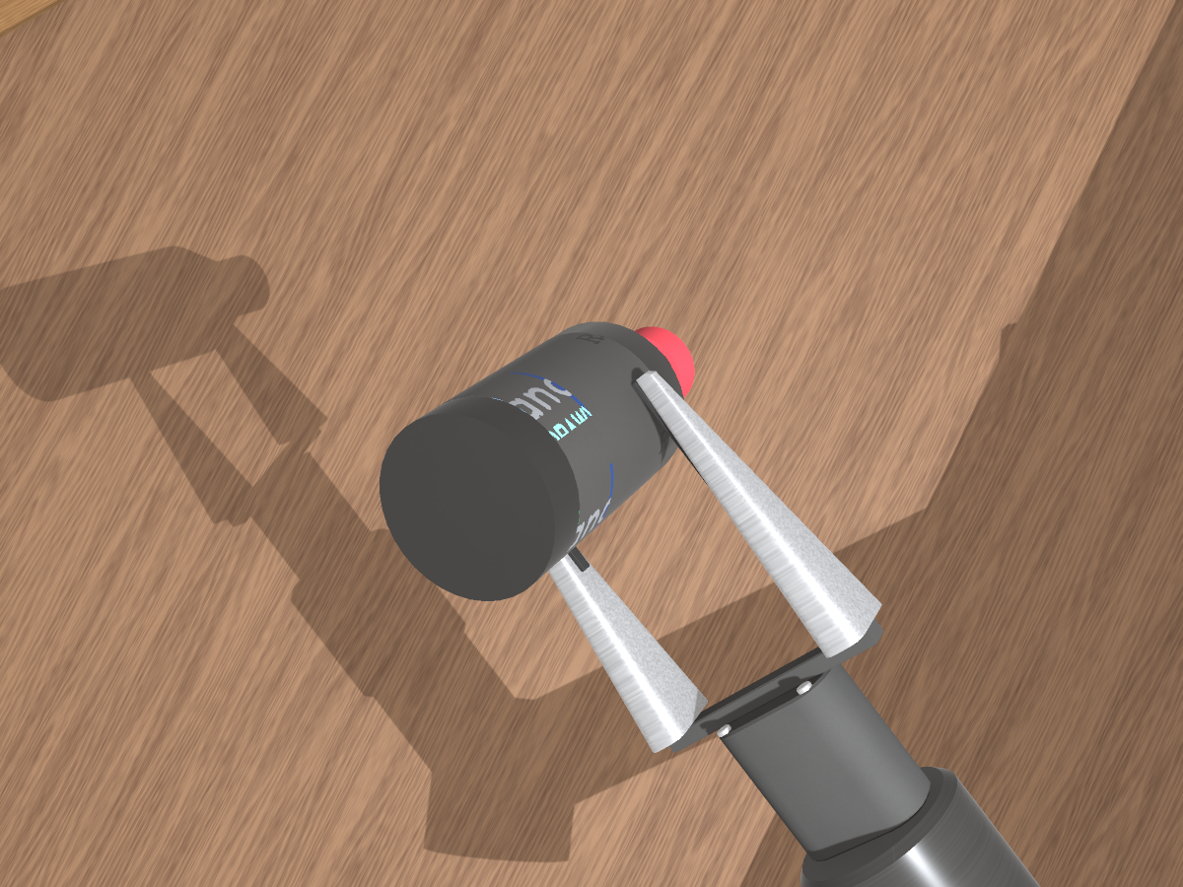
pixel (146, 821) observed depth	134.8 centimetres
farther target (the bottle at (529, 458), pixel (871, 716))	Pixel (871, 716)
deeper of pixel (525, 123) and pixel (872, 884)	Pixel (525, 123)
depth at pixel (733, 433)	137.9 centimetres
